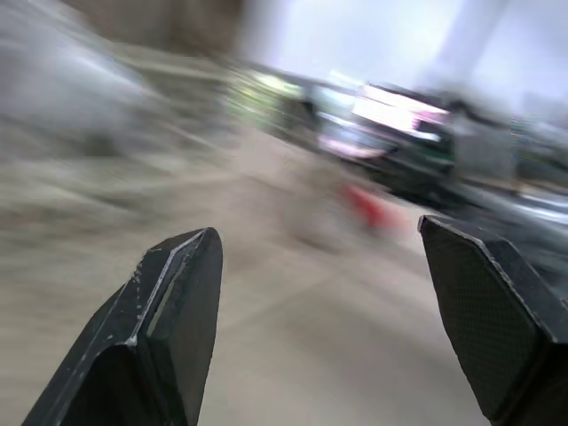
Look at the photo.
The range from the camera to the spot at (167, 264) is 2.8 inches.
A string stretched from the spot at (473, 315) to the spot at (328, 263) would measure 13.7 inches.
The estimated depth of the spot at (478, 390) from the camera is 2.8 inches.
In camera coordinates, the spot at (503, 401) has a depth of 2.5 inches.
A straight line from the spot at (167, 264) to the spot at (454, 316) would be 2.6 inches long.
